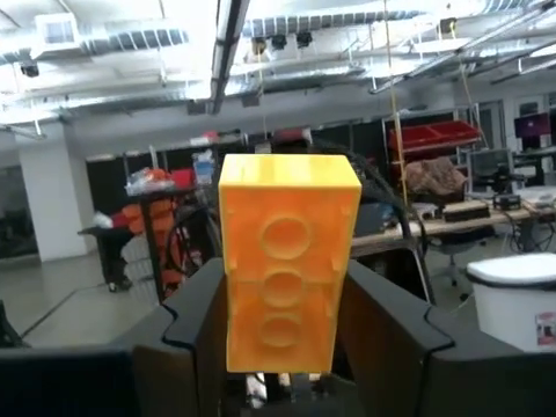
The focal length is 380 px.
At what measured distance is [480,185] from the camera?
3.361 metres

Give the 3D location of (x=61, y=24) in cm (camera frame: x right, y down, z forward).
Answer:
(-195.7, -166.3, 322.2)

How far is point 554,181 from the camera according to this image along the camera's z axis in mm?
5542

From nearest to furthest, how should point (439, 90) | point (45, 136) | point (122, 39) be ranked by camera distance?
point (122, 39) → point (45, 136) → point (439, 90)

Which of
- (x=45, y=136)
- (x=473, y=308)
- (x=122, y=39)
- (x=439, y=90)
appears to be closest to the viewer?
(x=473, y=308)

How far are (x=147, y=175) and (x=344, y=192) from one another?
2655mm

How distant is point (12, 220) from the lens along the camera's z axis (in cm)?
489.3

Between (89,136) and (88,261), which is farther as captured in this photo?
(88,261)

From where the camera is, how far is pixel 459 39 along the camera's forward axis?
15.865 ft

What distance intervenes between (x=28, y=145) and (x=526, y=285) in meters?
5.610

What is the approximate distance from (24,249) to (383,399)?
19.838 feet

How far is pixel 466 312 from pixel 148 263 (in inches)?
91.19

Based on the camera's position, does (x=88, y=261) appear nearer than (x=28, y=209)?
No

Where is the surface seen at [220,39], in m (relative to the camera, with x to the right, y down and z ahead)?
(-0.457, -1.323, 2.915)

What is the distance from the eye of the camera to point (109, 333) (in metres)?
3.097

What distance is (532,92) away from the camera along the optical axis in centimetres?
541.5

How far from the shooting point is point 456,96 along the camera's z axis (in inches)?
209.46

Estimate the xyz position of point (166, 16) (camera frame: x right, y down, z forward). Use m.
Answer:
(-1.045, -1.783, 3.402)

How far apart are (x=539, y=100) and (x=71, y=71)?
6028 millimetres

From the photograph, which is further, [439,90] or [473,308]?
[439,90]

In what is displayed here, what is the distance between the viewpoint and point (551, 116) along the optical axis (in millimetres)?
5405

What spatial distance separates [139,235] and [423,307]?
2788 mm

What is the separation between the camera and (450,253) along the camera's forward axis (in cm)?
324.2
